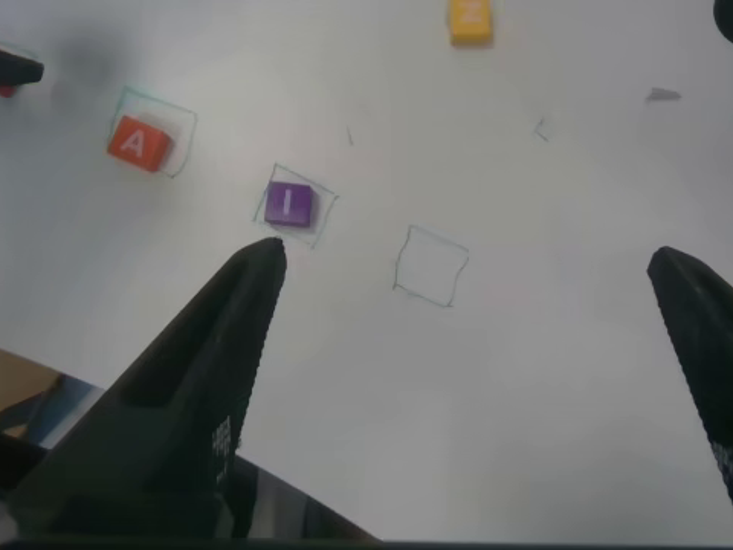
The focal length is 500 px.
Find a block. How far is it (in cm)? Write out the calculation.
Location: (138, 144)
Edge pixels: (131, 163), (148, 126)
Span in the image = sqrt((148 - 131)**2 + (163 - 126)**2) = 41 px
Physical span ~ 2.9 cm
Distance = focal length * physical span / span in the image = 500 * 2.9 / 41 = 35.4 cm
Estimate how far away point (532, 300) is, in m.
0.39
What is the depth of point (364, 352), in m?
0.37
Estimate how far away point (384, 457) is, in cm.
37.3
